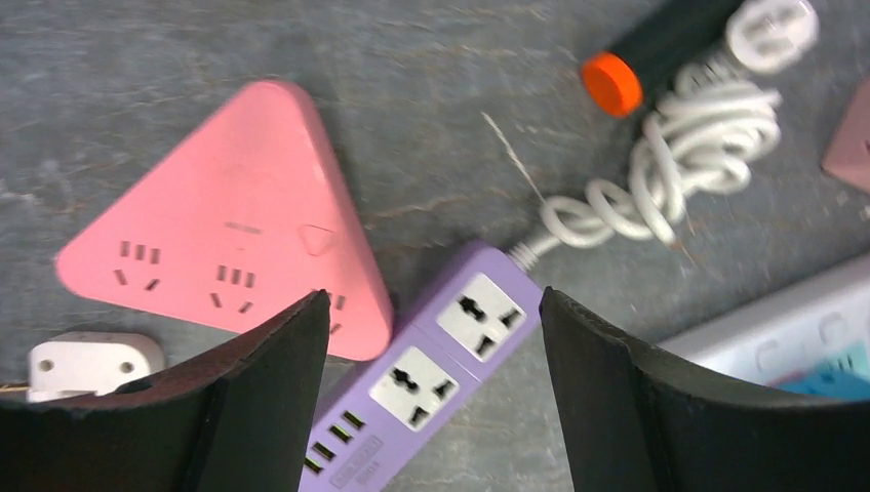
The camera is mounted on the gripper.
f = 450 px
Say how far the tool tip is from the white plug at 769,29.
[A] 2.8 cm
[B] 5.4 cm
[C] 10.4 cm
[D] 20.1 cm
D
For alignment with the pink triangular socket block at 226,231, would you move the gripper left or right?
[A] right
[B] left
B
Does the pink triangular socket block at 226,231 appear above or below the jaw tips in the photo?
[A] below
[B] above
B
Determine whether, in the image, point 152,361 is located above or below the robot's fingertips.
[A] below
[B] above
A
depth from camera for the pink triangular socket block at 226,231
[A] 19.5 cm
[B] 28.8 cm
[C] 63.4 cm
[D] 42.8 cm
A
